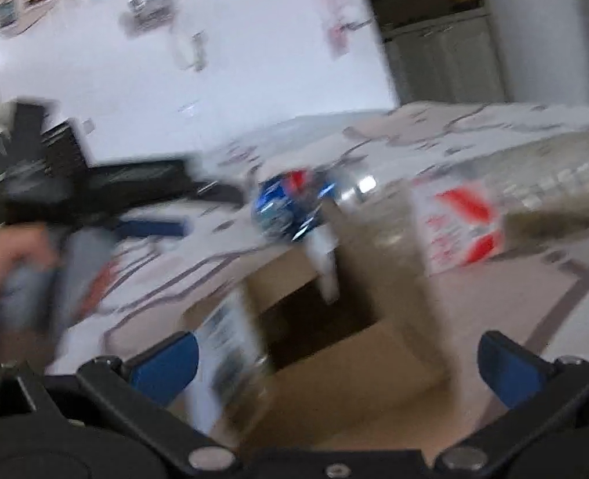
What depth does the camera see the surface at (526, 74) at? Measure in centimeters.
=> 191.3
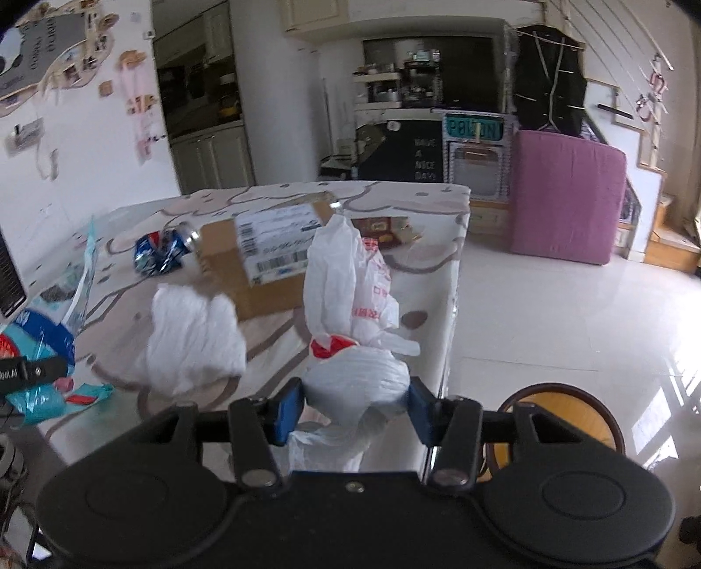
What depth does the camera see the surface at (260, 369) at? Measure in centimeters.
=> 25.1
